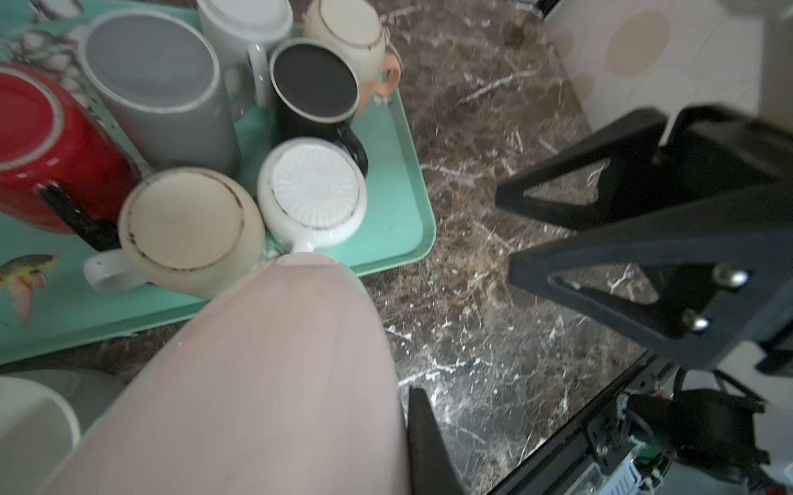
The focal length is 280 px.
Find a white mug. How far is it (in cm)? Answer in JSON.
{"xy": [312, 186], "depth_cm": 23.4}
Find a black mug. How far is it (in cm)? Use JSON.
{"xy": [312, 78], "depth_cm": 24.8}
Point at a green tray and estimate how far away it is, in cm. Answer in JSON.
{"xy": [78, 315], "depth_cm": 22.5}
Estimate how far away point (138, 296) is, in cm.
24.2
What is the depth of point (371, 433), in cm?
6.1
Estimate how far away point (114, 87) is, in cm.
17.1
